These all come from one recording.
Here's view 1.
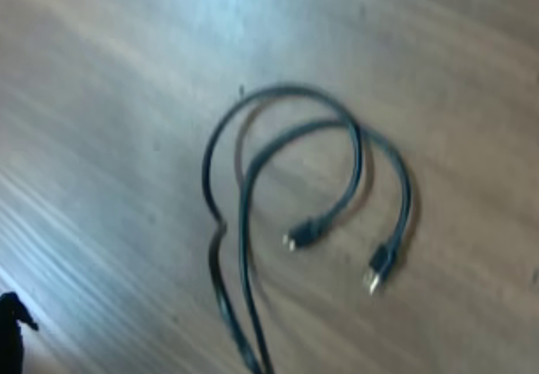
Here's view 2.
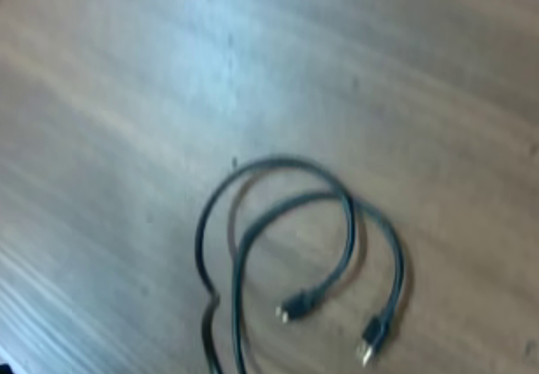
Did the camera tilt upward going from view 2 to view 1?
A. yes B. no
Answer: B. no
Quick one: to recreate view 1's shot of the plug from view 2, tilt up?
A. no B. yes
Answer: A. no
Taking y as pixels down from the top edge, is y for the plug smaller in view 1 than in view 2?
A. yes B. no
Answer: A. yes
